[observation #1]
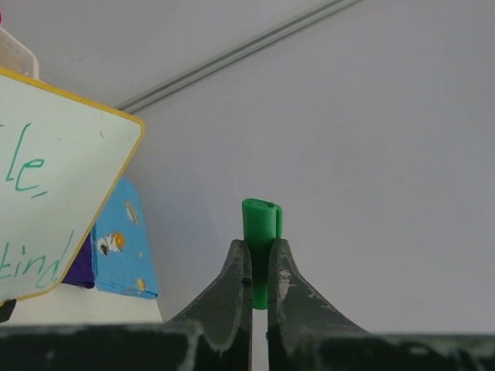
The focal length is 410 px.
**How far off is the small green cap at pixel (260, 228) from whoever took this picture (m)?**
Estimated at 0.139m.

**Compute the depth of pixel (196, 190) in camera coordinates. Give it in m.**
The camera is 0.977m from pixel (196, 190).

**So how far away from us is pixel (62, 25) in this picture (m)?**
0.751m, roughly.

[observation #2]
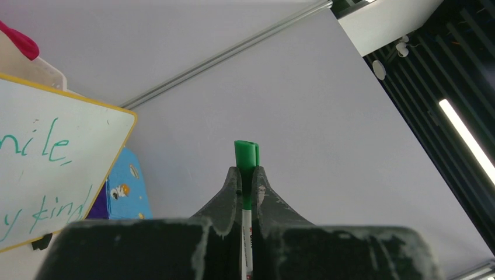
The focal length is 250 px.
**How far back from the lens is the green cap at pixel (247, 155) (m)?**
It's about 0.140m away.

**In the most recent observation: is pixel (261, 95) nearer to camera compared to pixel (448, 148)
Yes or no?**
yes

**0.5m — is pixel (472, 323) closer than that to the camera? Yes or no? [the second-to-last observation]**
no

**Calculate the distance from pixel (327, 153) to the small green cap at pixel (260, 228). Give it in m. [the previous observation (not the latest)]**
About 0.787m, straight-line.

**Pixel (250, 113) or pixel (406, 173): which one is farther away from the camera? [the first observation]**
Pixel (250, 113) sits farther back.

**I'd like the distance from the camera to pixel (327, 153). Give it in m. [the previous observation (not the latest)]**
0.902m or so.

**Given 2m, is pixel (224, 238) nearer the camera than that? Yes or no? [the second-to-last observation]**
yes

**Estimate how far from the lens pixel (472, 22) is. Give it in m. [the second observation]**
It's roughly 1.850m from the lens.

